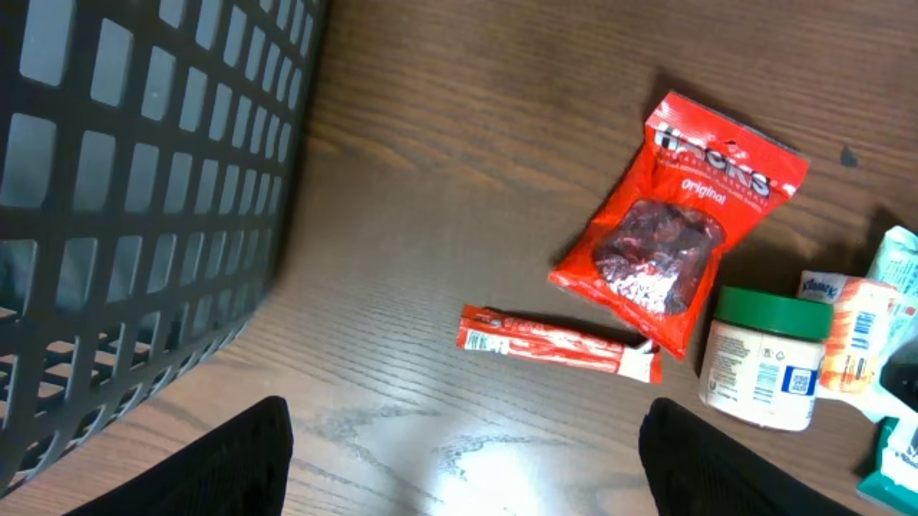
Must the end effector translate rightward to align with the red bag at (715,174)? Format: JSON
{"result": true}
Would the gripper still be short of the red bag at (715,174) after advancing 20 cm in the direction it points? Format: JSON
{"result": true}
